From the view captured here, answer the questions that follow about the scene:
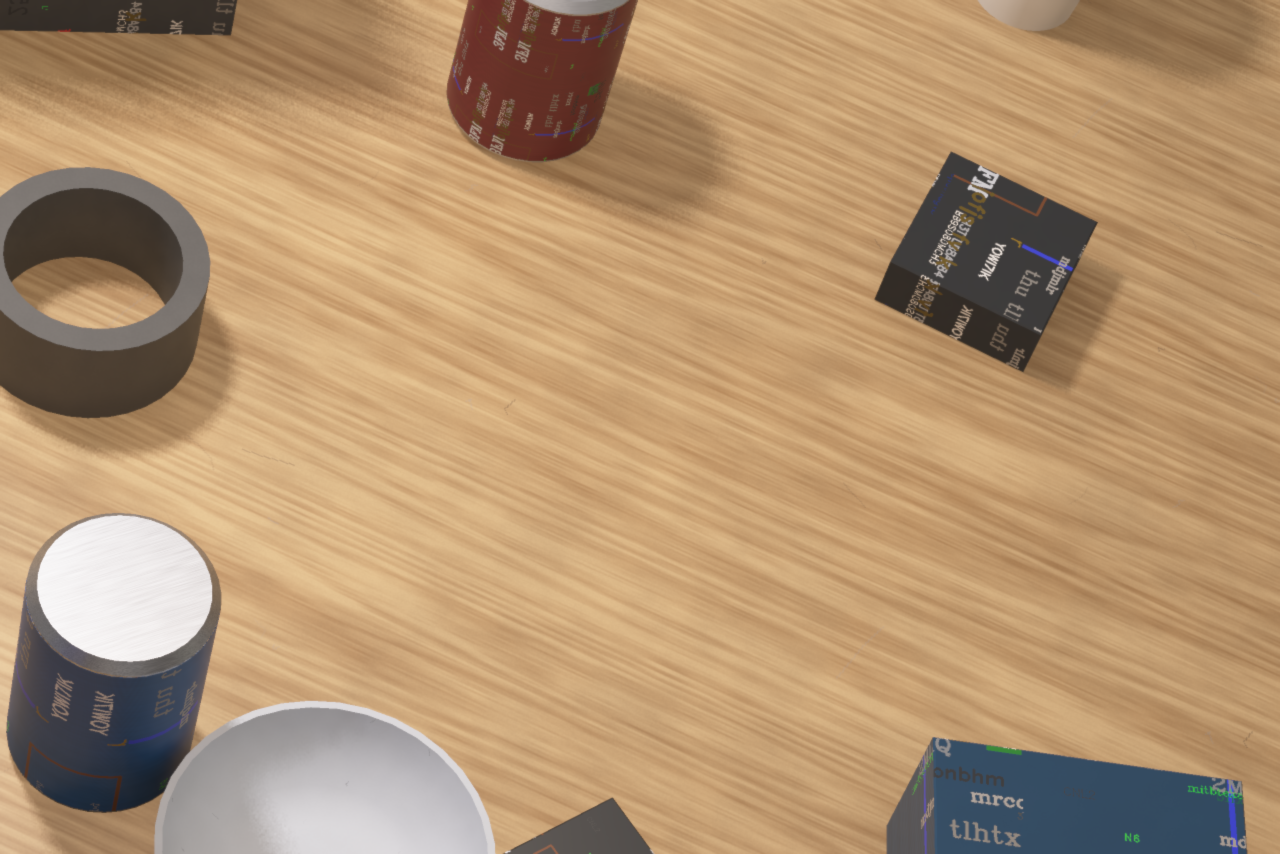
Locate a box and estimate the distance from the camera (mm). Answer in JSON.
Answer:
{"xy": [985, 261], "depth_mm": 1690}

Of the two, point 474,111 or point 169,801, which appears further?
point 474,111

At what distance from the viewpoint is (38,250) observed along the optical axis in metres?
1.605

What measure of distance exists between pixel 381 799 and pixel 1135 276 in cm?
48.4

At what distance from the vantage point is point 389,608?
1546 millimetres

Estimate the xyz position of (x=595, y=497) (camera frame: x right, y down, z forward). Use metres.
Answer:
(-0.019, 0.031, 1.602)

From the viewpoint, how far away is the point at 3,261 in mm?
1550

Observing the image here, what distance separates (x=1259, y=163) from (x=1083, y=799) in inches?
17.81

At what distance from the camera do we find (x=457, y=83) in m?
1.695

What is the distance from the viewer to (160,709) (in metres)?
1.404

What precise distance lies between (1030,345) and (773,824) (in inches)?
11.16

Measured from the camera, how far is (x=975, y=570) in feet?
5.322

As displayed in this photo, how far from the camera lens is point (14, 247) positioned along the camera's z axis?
1584 mm

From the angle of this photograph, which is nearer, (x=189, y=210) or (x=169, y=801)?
(x=169, y=801)

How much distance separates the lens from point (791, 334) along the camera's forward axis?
168.0 cm

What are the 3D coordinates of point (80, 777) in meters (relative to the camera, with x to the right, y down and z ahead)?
(-0.218, 0.137, 1.434)

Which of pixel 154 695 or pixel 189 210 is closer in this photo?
pixel 154 695

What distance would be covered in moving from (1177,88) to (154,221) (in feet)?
1.764
